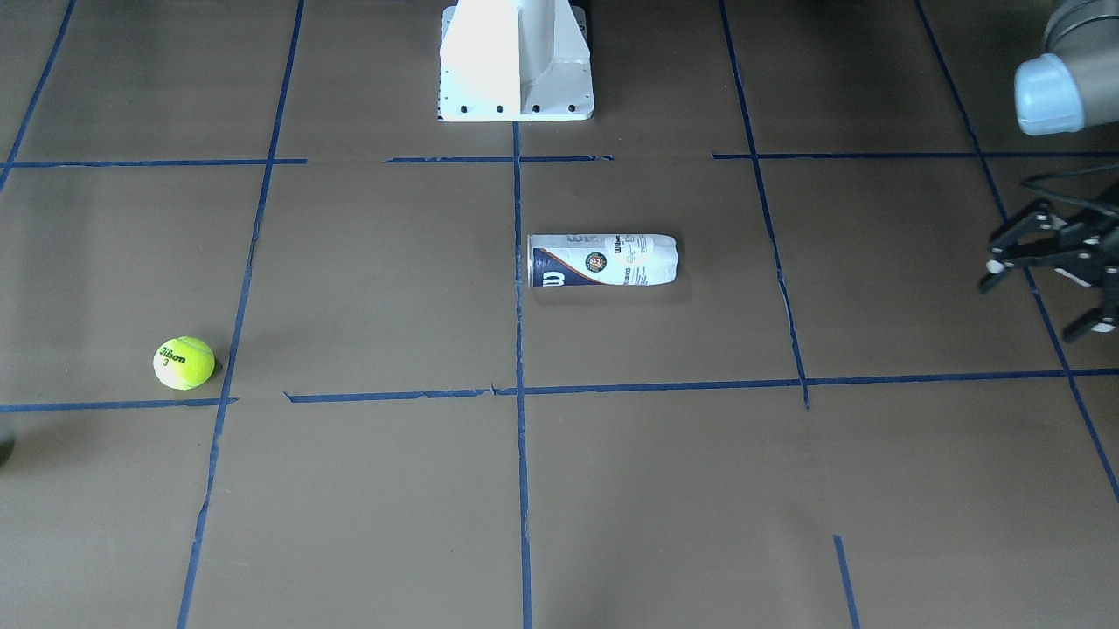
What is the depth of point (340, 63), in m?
1.06
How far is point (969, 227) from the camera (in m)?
0.98
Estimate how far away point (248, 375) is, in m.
0.82
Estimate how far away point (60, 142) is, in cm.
96.5
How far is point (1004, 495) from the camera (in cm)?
80.6
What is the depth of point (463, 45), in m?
1.04
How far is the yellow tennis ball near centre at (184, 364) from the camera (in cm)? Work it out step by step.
Edge pixels: (184, 337), (184, 390)
True span ~ 6.9 cm
Span in pixels = 390 - 337 = 53 px
Focal length ~ 600 px
Depth = focal length * true span / span in pixels = 600 * 6.9 / 53 = 78.1 cm
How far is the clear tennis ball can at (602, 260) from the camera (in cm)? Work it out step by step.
Edge pixels: (527, 260), (678, 260)
True span ~ 21.5 cm
Span in pixels = 678 - 527 = 151 px
Depth = focal length * true span / span in pixels = 600 * 21.5 / 151 = 85.4 cm
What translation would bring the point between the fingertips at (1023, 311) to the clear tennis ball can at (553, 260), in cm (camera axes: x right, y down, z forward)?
-48.9, -7.4, 21.6
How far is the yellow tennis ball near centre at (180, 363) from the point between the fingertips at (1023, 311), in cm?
97.5
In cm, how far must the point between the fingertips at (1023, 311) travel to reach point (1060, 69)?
23.3
